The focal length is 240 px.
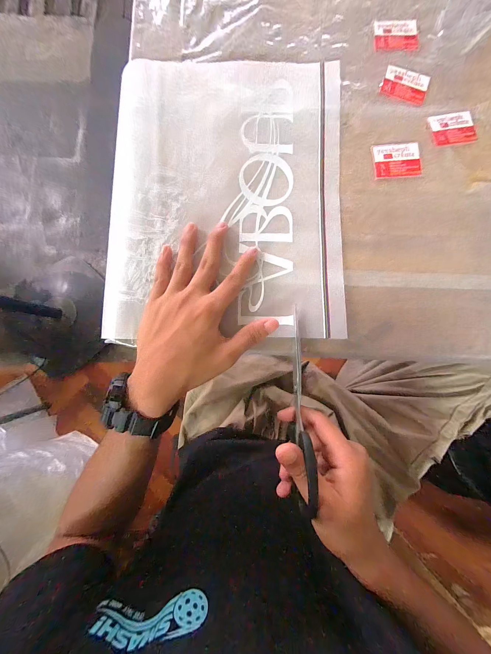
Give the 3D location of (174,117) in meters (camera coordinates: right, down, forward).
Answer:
(-0.079, -0.235, 0.265)

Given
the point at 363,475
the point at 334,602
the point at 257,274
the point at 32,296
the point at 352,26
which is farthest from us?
the point at 32,296

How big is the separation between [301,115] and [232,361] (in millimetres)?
284

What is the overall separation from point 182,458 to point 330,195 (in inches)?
18.92

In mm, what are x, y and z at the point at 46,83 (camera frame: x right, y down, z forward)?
(-961, -1179, 1143)

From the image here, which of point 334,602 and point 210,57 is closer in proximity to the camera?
point 210,57

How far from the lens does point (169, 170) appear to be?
0.855ft

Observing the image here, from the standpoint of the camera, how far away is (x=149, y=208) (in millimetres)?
256

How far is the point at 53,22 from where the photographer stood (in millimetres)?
1146

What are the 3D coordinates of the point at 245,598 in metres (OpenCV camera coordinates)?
(0.000, 0.393, 0.341)

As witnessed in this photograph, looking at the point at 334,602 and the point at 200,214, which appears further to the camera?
the point at 334,602

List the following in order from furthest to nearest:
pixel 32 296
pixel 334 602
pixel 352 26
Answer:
pixel 32 296 > pixel 334 602 > pixel 352 26

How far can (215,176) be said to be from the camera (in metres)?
0.26

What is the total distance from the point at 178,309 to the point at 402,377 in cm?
34.8

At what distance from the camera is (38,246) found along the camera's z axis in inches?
42.66

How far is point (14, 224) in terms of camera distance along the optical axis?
1064 millimetres

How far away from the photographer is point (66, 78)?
115.7cm

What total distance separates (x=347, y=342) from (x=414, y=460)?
241 millimetres

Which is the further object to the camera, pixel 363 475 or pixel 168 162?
pixel 168 162

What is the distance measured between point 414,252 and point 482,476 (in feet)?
2.23

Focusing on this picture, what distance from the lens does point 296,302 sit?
246 millimetres

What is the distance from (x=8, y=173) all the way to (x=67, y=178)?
26.6cm

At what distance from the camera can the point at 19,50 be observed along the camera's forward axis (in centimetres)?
113.9
